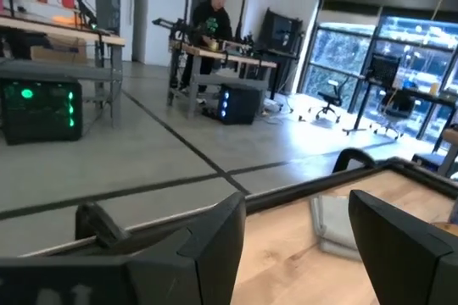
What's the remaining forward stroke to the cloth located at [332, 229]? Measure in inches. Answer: Approximately 9.6 in
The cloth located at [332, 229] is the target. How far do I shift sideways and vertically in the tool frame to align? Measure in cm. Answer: Right 8.0 cm / down 18.3 cm
